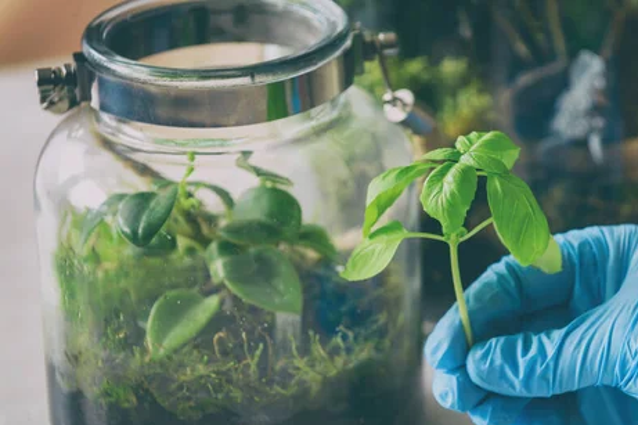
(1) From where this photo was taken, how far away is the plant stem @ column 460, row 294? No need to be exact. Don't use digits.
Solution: Six hundred eighty-six millimetres
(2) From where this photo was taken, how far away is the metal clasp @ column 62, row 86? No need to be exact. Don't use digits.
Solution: Seven hundred twenty-two millimetres
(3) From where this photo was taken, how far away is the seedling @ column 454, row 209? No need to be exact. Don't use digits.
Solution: Six hundred thirty-five millimetres
